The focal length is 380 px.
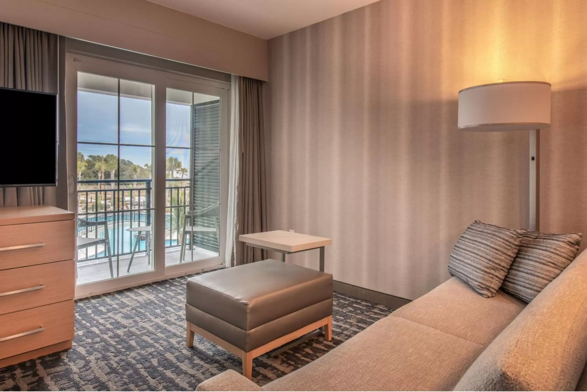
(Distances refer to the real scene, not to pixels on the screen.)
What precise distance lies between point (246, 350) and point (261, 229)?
8.53ft

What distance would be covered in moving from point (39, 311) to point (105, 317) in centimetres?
74

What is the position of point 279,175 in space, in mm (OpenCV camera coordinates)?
(-164, -241, 4570)

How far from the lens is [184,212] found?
4.32 metres

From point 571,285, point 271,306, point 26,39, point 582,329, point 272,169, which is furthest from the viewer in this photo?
point 272,169

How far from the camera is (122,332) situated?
9.19 ft

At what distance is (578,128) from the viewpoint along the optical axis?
2.54 metres

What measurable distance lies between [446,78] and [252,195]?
2.43 metres

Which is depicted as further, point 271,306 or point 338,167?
point 338,167

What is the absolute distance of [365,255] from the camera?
146 inches

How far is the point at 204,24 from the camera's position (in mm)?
3998

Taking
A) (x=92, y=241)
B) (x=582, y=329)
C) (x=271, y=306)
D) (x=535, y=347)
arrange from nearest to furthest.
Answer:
1. (x=535, y=347)
2. (x=582, y=329)
3. (x=271, y=306)
4. (x=92, y=241)

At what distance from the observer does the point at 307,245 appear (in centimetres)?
275

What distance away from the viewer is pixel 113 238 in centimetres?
373

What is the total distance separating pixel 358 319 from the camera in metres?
3.13

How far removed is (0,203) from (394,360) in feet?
9.71

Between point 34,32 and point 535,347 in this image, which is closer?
point 535,347

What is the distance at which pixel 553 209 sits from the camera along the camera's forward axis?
2654 mm

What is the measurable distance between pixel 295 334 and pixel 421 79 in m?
2.33

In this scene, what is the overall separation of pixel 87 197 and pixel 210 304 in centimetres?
195

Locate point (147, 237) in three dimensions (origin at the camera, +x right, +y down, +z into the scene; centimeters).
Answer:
(-152, 43, 399)

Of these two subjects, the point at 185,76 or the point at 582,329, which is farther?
the point at 185,76

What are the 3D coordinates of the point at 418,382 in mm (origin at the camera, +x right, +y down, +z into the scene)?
(447, 665, 1371)
